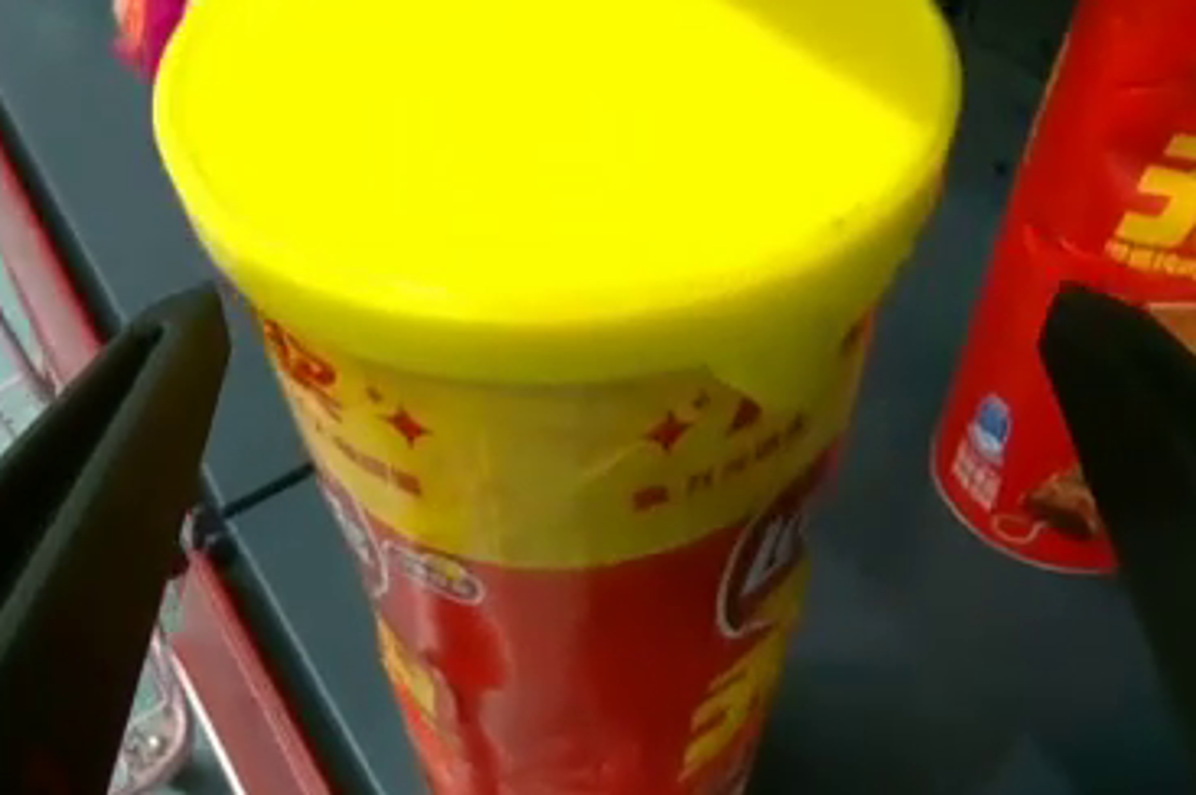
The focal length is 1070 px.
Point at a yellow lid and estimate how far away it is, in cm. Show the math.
Position in the image: (555, 99)
Edge pixels: (154, 100), (945, 142)
Size in pixels = √((945 - 154)² + (142 - 100)²) = 792 px
Real size ≈ 6.4 cm
Distance = focal length · real size / size in pixels = 1070 · 6.4 / 792 = 8.6 cm
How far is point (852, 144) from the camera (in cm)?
8.1
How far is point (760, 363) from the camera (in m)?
0.08
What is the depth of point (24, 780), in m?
0.08
